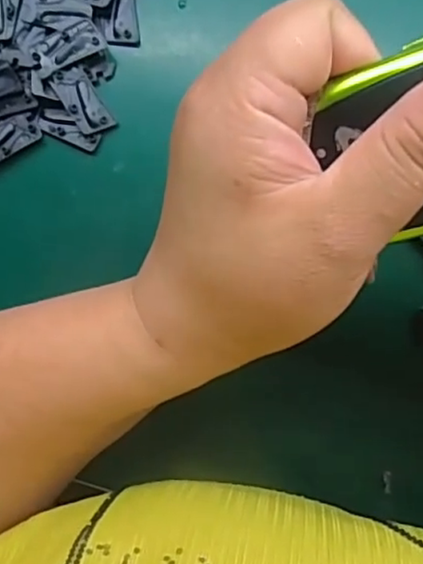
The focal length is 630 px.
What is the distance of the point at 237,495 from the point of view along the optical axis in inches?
8.69

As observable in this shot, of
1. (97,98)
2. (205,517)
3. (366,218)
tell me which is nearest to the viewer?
(366,218)

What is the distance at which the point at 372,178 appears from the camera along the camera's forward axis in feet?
0.545

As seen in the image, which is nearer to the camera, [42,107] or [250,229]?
[250,229]

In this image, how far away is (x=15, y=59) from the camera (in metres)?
0.287

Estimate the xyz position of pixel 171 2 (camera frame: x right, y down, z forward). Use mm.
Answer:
(-19, -130, 291)

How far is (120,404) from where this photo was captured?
0.672 ft

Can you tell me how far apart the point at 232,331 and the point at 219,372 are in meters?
0.024

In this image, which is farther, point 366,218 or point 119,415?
point 119,415

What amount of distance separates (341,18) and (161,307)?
9.8 centimetres

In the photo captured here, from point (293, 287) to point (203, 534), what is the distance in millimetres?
85

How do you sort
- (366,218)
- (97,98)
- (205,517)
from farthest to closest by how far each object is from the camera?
(97,98) > (205,517) > (366,218)

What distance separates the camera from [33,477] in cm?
22.5

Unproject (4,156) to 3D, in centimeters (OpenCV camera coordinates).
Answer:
(-9.8, -6.0, 29.2)

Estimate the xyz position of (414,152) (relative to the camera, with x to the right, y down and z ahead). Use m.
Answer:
(0.051, -0.033, 0.163)

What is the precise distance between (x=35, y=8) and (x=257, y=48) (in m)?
0.161

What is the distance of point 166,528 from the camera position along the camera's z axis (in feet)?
0.657

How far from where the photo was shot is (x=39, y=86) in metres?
0.287

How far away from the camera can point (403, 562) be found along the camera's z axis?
0.206m

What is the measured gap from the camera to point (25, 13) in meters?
0.287

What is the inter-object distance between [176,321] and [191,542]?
0.223ft

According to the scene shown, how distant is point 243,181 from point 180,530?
11.1cm
